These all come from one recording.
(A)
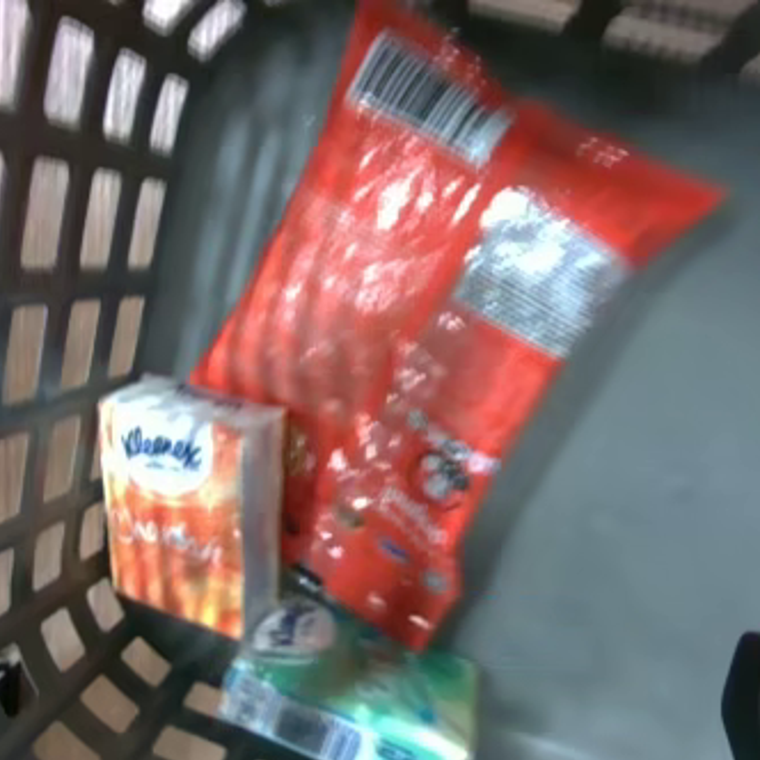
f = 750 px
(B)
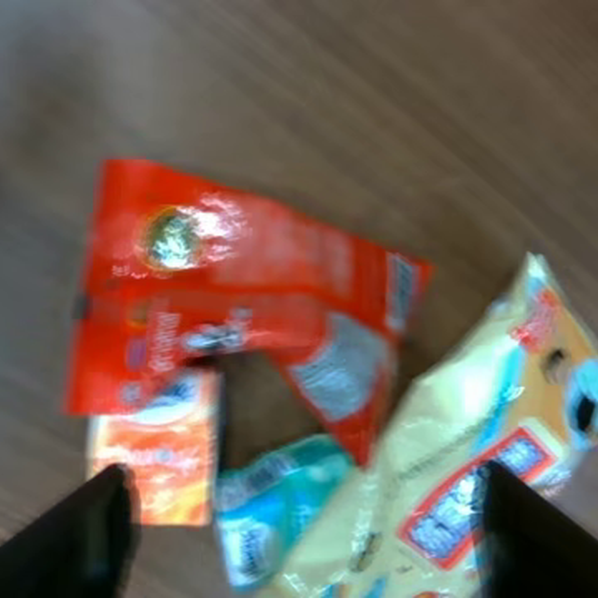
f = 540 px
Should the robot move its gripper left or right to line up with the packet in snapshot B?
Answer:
left
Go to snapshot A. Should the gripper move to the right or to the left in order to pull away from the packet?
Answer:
right
